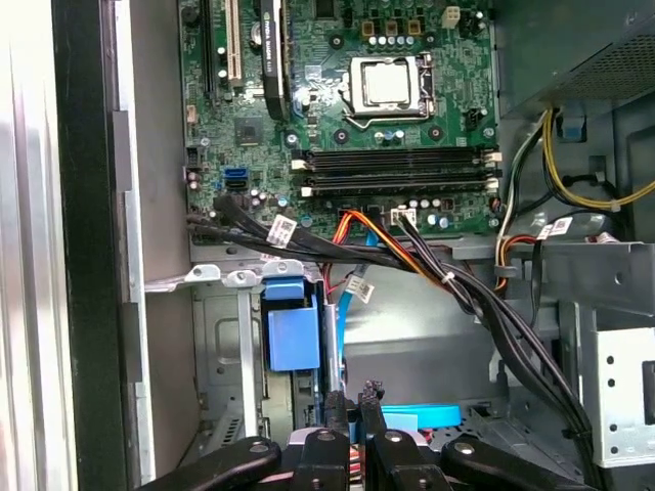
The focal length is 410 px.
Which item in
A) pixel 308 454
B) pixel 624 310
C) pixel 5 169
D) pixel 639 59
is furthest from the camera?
pixel 5 169

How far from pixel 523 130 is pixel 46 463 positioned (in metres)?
0.47

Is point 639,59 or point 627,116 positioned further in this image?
point 627,116

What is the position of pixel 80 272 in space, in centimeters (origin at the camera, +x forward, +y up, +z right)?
(15.2, -0.9, -9.4)

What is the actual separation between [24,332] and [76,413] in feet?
0.73

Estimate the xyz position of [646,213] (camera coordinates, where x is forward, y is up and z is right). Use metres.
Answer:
(0.312, 0.029, 0.248)

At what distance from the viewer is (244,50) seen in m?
0.31

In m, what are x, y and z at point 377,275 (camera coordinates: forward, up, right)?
(0.335, -0.021, 0.041)

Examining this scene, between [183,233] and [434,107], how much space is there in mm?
216

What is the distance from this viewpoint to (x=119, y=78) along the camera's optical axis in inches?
6.28

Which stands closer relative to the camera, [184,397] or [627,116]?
[184,397]

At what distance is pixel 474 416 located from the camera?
0.32 metres

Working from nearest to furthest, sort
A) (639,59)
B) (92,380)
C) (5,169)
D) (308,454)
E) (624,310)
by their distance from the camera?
1. (308,454)
2. (92,380)
3. (624,310)
4. (639,59)
5. (5,169)

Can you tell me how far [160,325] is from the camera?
24.2 centimetres

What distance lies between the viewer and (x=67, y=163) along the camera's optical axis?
152mm

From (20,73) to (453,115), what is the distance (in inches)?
13.66

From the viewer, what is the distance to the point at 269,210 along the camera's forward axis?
312 mm

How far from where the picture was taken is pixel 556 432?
27.1cm

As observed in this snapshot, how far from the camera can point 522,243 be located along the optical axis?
0.971ft

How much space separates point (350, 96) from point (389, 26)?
6.3cm

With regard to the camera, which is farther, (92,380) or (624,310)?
(624,310)

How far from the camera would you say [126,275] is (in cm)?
16.0

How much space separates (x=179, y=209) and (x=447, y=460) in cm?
24.3
